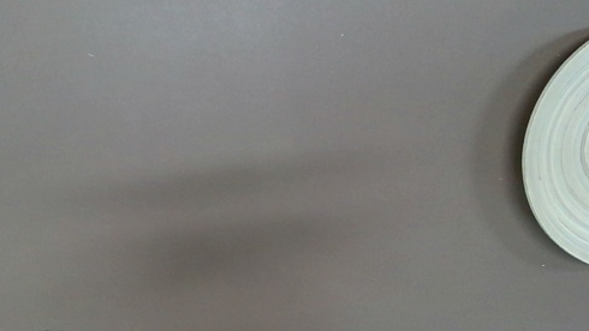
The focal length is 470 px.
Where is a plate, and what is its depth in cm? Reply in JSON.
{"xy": [570, 144], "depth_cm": 52.3}
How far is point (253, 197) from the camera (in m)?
0.549
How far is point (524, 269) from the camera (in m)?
0.578
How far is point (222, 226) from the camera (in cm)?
55.6
